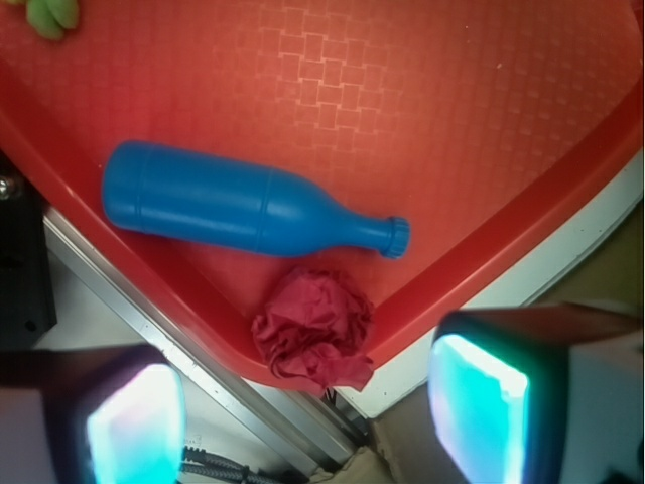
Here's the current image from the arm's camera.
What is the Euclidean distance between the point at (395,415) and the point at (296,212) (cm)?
13.1 cm

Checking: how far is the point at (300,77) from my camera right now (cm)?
12.9 cm

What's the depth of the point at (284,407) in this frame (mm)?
156 mm

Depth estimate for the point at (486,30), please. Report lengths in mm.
130 mm

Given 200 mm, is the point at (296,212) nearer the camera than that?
yep

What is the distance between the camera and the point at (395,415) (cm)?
17.5 cm

